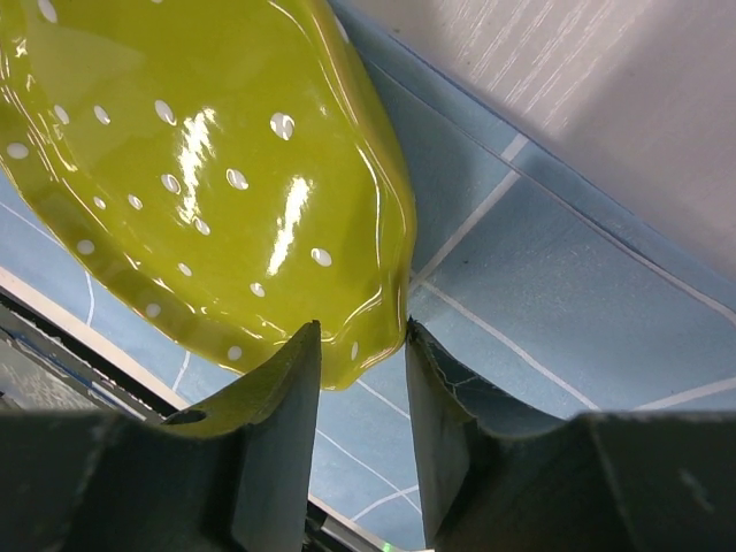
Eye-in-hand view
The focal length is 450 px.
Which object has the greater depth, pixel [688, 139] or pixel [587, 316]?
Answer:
pixel [587, 316]
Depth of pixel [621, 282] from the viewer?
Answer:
4.7 inches
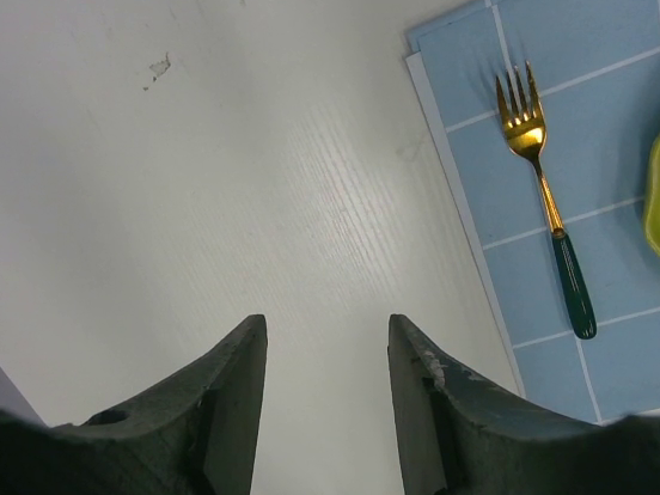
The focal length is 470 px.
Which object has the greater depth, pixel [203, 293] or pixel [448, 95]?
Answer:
pixel [203, 293]
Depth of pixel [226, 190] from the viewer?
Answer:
12.7 inches
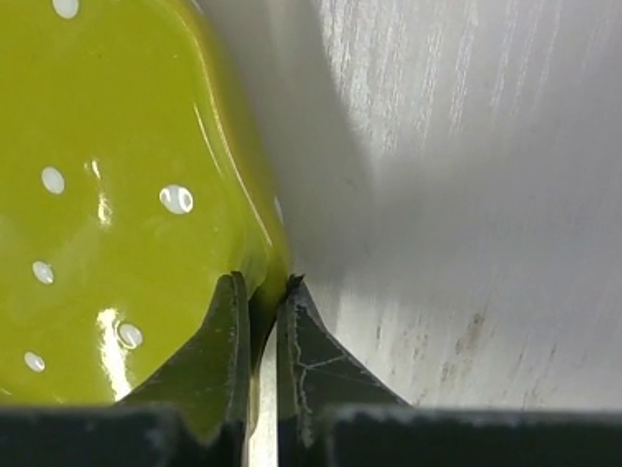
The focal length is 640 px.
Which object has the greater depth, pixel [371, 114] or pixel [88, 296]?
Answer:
pixel [88, 296]
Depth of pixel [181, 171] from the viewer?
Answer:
5.7 inches
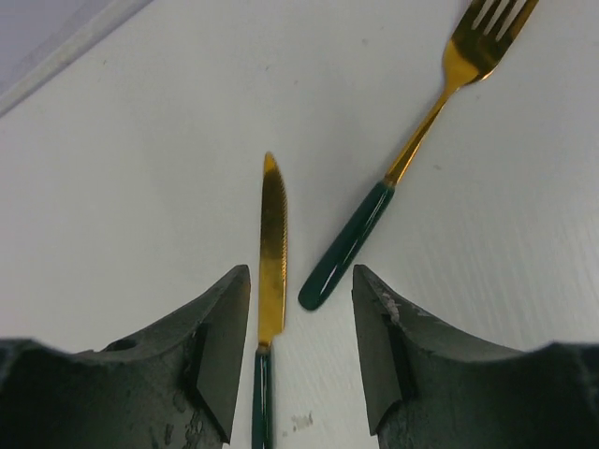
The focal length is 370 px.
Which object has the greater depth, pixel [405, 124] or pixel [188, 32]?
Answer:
pixel [188, 32]
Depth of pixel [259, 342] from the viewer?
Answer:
8.8 inches
